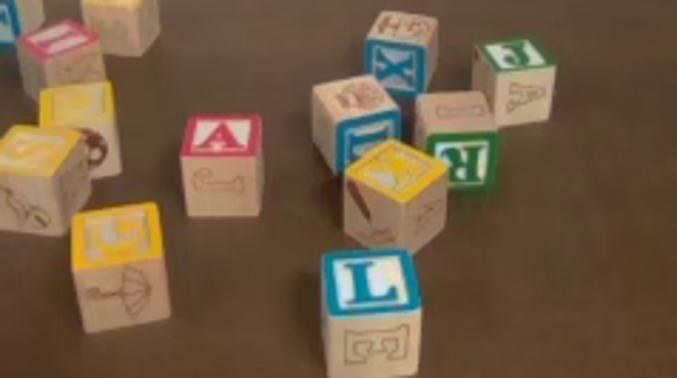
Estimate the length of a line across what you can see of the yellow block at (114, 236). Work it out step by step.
Physical span ≈ 3.1 cm
Edge pixels: (71, 243), (161, 230)
Span in the image = √((161 - 71)² + (243 - 230)²) = 91 px
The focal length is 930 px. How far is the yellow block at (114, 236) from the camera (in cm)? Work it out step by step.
Distance from the camera = focal length · physical span / span in the image = 930 · 3.1 / 91 = 31.7 cm
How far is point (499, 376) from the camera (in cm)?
30.8
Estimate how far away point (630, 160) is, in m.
0.42
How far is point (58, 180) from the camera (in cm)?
35.9
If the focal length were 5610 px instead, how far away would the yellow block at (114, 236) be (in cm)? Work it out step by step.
Distance from the camera = focal length · physical span / span in the image = 5610 · 3.1 / 91 = 191.1 cm
